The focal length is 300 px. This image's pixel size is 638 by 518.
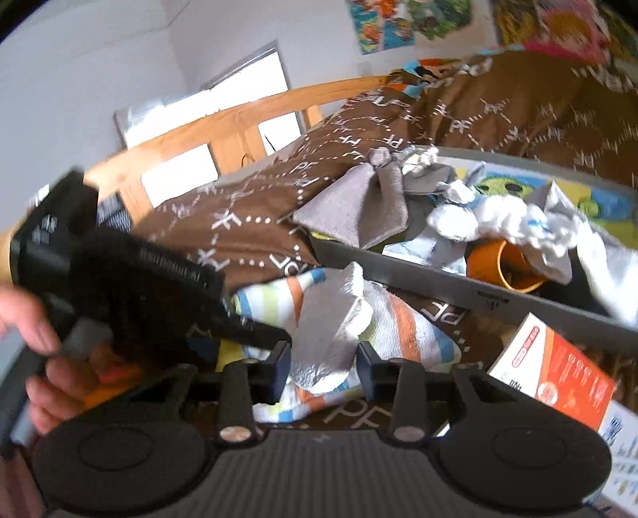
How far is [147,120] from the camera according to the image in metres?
1.39

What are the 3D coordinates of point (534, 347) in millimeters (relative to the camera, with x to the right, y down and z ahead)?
(113, 37, 125)

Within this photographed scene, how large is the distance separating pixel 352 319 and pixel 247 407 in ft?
0.32

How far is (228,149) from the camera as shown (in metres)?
0.52

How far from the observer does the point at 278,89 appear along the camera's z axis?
4.570 ft

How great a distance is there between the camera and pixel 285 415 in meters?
0.16

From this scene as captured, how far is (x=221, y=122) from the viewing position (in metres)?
0.48

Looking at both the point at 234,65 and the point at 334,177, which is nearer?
the point at 334,177

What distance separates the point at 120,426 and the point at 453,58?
1173 millimetres

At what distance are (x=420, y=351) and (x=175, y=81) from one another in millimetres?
2707

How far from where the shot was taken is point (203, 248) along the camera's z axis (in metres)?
0.26

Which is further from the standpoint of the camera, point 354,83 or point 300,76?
point 300,76

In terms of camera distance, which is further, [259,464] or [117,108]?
[117,108]

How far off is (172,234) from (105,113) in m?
2.32

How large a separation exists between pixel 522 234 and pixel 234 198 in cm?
29.5

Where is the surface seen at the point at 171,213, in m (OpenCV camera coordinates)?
(-0.189, -0.080, 0.331)

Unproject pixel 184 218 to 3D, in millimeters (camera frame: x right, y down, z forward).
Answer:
(-163, -70, 321)

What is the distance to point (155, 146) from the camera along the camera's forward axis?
0.41 m

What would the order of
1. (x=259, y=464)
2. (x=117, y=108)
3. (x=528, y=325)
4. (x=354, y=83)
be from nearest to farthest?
(x=259, y=464) < (x=528, y=325) < (x=354, y=83) < (x=117, y=108)

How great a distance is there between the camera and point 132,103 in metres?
1.68

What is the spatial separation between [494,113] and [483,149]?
3.44 inches

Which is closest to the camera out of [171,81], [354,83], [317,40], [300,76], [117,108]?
[354,83]

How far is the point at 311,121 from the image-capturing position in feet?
2.12
